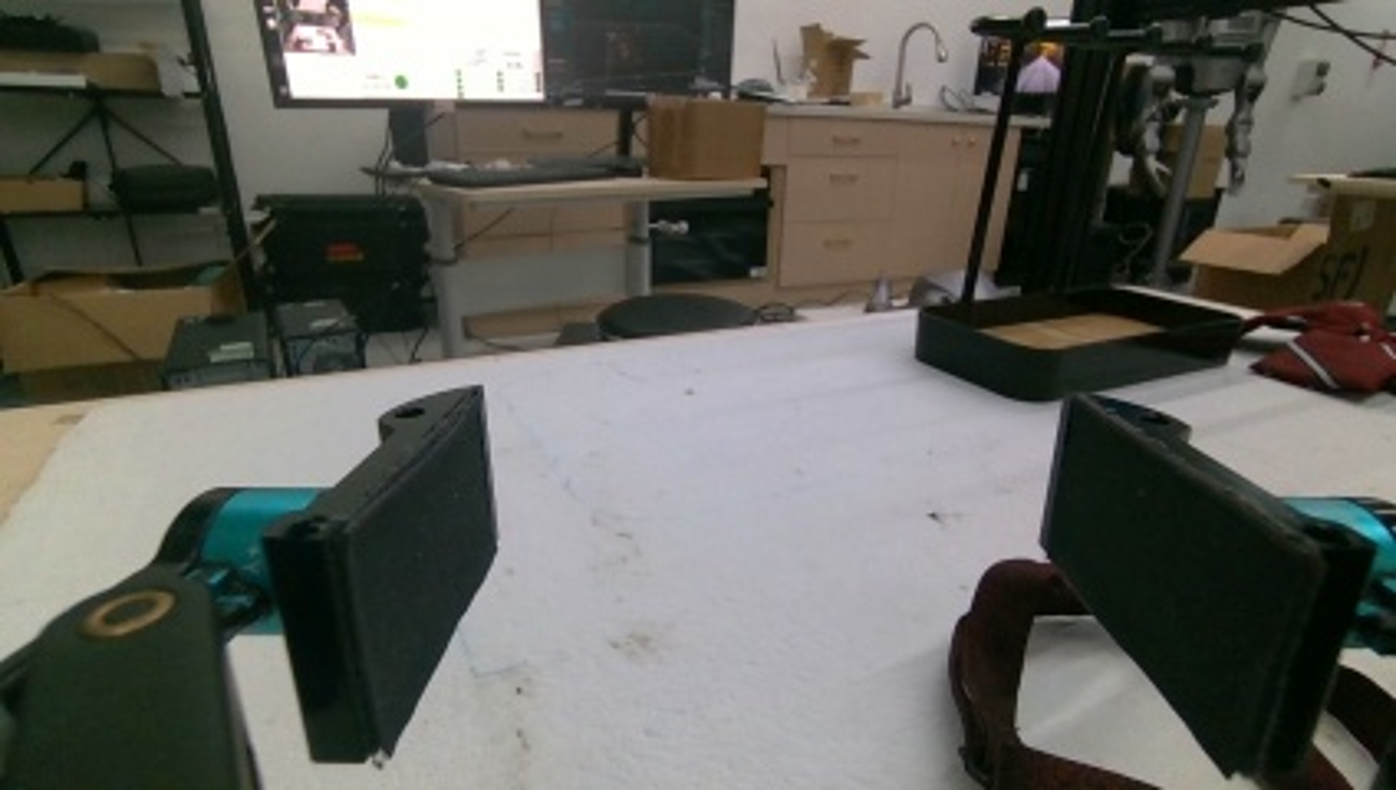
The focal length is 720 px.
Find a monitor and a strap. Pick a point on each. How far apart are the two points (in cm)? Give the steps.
Monitor: at (403, 47), depth ≈ 148.3 cm
Strap: at (995, 656), depth ≈ 16.8 cm
Gap across the image ≈ 104.5 cm
Depth gap = 148.3 - 16.8 = 131.5 cm
Total distance = sqrt(gap across the image^2 + depth gap^2) = sqrt(104.5^2 + 131.5^2) = 168.0 cm
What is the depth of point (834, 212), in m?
3.04
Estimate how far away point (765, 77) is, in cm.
300.4
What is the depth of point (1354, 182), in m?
1.66
